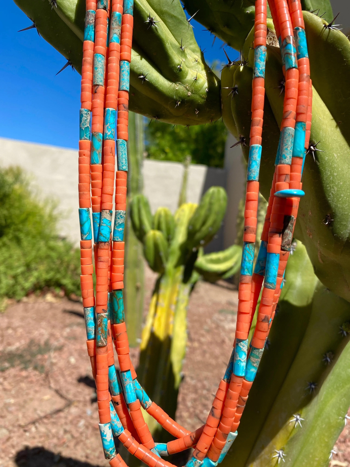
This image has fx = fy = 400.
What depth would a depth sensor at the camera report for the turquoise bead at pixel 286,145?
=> 5.3in
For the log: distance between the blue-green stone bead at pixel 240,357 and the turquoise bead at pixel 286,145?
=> 3.0in
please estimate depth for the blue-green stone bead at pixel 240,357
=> 5.6in
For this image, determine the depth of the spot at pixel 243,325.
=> 5.6in
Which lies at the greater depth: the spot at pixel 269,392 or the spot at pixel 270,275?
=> the spot at pixel 269,392
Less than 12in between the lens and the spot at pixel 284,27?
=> yes
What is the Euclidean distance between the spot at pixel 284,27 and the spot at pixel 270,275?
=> 3.4in
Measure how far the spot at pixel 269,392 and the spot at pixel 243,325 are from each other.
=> 2.7in
